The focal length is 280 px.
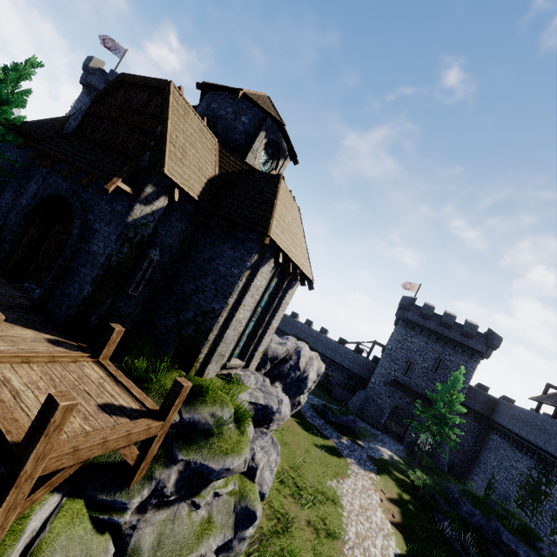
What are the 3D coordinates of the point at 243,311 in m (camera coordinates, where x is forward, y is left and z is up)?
(11.13, 1.41, -1.30)

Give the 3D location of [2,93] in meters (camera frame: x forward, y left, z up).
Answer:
(14.66, 14.55, 9.74)

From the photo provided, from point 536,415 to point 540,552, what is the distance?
13.5 m

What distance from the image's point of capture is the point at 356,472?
19.9 meters

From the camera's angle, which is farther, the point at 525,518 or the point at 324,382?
the point at 324,382

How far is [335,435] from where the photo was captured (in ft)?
80.1

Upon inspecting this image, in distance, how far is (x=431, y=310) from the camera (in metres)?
35.9

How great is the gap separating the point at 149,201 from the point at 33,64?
15.1 metres

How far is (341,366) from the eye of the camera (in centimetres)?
4181

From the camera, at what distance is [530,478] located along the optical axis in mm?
23219

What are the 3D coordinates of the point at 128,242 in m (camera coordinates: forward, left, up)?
(9.09, 4.90, 1.18)

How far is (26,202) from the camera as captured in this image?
431 inches

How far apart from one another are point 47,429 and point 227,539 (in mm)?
7302

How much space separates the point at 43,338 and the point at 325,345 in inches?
1541

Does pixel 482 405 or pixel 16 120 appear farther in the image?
pixel 482 405

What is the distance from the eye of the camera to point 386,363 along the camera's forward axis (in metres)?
37.0

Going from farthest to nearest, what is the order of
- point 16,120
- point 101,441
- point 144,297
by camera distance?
point 16,120
point 144,297
point 101,441

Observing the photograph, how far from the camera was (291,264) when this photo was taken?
1250 cm

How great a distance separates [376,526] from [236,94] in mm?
22763

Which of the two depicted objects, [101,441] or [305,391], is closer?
[101,441]

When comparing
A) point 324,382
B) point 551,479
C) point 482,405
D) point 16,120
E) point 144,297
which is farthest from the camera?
point 324,382

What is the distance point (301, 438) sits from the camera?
65.7ft

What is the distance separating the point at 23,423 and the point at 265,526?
9364 mm
